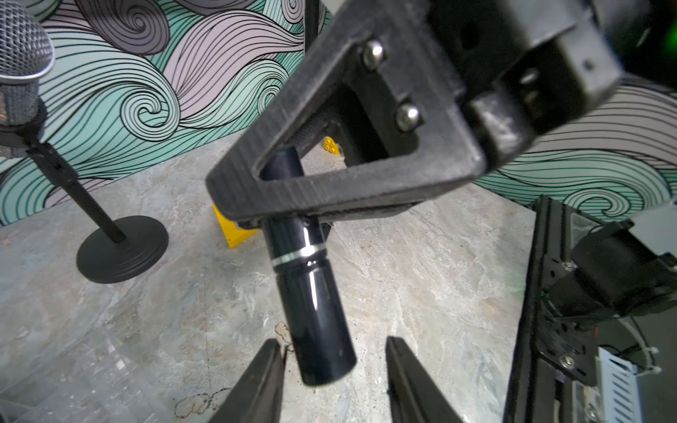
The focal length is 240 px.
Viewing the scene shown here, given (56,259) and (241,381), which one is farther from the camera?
(56,259)

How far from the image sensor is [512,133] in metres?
0.07

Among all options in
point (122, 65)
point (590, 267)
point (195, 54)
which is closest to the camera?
point (590, 267)

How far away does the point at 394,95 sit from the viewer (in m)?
0.07

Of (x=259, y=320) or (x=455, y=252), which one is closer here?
(x=259, y=320)

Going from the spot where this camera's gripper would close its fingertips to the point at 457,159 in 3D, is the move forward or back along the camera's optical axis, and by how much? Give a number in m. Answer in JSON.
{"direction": "back", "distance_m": 0.026}

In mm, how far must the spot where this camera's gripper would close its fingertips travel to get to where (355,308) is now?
263

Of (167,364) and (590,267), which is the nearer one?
(167,364)

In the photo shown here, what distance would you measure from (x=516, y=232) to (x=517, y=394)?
0.30m

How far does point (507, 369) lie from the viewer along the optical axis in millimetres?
311

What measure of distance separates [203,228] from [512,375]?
1.654 ft

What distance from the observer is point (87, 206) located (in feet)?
0.99

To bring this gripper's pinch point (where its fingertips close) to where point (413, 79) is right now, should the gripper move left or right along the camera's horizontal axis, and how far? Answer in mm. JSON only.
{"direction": "right", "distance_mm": 23}

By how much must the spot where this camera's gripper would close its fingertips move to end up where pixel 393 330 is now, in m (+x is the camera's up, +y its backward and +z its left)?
(-0.100, -0.234, -0.082)

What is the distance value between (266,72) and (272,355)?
2.475 ft

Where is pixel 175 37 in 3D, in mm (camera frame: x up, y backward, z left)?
(337, -479, 320)

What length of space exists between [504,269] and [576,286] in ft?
0.31

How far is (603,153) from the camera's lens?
49.2 cm

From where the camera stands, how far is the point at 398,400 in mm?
81

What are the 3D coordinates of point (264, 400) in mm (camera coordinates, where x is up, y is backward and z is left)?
(-50, -69, 20)

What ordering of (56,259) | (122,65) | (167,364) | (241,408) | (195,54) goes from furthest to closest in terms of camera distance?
(195,54), (122,65), (56,259), (167,364), (241,408)

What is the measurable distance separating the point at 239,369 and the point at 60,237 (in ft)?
1.19

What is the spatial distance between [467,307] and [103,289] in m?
0.53

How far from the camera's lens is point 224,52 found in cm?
56.7

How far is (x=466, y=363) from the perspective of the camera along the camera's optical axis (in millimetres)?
311

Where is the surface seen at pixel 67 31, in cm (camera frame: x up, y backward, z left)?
(26.6, -36.5, 41.1)

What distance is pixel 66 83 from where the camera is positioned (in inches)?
15.24
